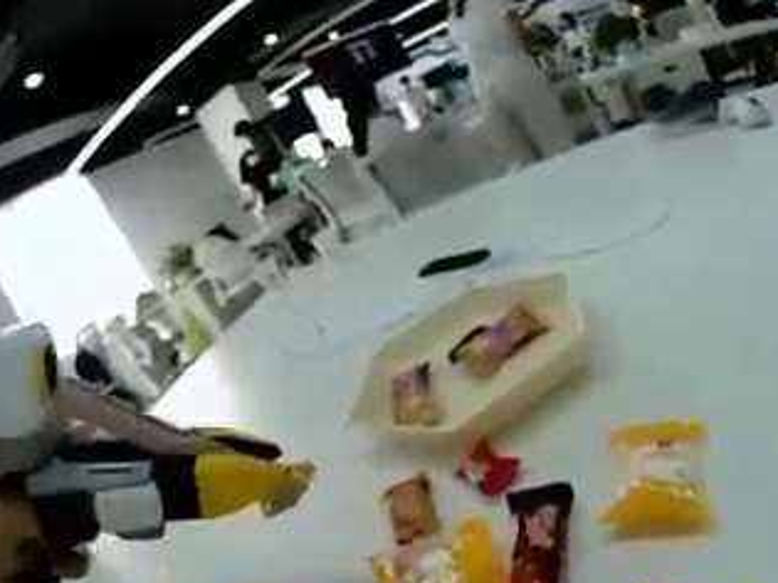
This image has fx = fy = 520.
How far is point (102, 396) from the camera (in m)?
0.214
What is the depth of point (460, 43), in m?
2.092
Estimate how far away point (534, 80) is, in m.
2.159
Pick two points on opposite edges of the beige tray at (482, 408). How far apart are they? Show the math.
Real span ~ 19.4 cm
Opposite edges: (372, 426), (573, 305)
Span in pixels = sqrt((573 - 372)**2 + (426 - 305)**2) = 235 px
